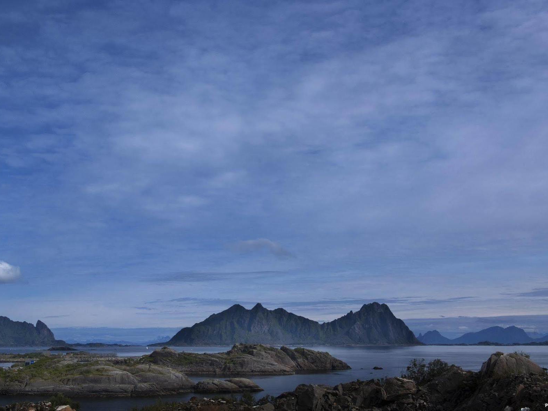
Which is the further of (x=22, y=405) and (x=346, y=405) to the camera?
(x=22, y=405)

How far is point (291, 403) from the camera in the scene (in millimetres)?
43381

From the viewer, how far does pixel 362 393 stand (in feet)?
136

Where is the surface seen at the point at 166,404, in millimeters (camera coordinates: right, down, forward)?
(-10759, 19920, 50152)

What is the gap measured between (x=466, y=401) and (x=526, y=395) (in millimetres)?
6511

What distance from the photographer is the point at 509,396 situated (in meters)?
33.8

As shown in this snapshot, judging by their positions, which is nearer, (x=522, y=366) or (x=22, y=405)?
(x=522, y=366)

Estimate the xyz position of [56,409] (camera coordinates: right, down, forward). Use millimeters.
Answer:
(-19666, 18379, 44843)

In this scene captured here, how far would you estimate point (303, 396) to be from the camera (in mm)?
42521

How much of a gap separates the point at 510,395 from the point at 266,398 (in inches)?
1211

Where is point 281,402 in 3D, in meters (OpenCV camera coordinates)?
(0.66, 17.59, 45.41)

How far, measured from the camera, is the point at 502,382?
1431 inches

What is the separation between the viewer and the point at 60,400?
65.6 meters

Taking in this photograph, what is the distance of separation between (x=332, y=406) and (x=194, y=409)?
39.3 feet

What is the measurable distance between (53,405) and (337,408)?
3138 centimetres

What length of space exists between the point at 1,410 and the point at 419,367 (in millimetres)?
53021

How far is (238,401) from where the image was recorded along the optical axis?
206ft

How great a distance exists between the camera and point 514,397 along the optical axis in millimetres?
33124

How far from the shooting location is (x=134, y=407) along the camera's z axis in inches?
2148

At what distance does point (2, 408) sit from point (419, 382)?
42780mm
